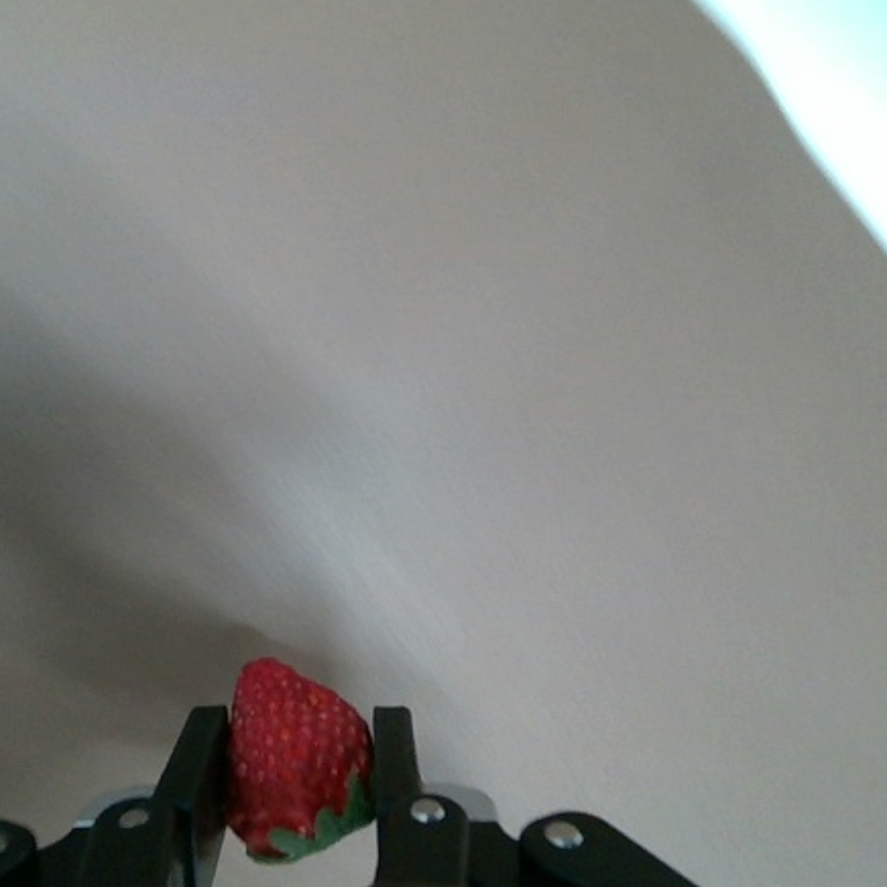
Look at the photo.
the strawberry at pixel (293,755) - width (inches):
1.0
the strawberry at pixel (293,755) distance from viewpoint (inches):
5.4
